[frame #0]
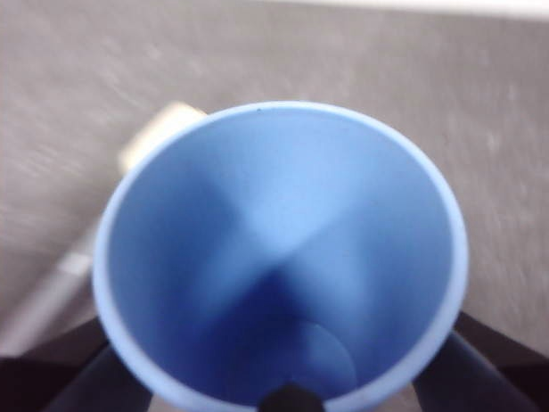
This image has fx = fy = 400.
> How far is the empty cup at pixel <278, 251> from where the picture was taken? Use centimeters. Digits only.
13.8
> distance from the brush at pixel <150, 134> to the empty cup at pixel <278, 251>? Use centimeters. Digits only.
23.0
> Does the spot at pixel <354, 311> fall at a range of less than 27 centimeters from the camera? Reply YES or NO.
YES
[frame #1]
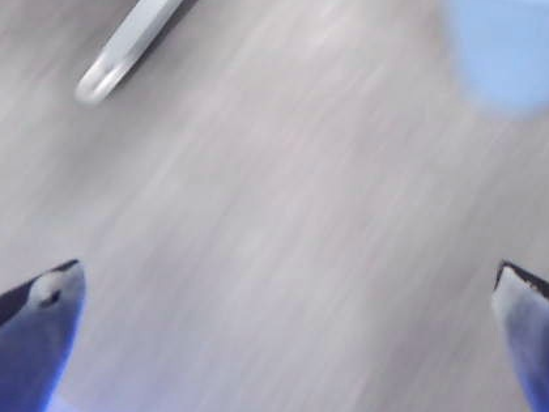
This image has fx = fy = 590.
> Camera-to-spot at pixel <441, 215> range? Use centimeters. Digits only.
26.1
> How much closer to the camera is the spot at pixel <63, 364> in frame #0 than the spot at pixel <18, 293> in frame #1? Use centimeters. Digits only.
2.1
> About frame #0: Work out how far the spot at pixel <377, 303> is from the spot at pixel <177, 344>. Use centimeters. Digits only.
5.8
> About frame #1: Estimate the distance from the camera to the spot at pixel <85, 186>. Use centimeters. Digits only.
30.6
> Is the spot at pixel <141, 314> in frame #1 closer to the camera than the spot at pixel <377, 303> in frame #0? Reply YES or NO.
NO
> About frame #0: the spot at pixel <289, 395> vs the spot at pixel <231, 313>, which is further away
spot at pixel <231, 313>
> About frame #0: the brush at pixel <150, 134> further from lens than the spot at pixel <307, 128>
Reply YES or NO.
YES
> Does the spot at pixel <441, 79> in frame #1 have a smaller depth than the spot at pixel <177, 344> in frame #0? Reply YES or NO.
NO
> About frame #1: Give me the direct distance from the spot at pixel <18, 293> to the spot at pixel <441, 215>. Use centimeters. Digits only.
20.5
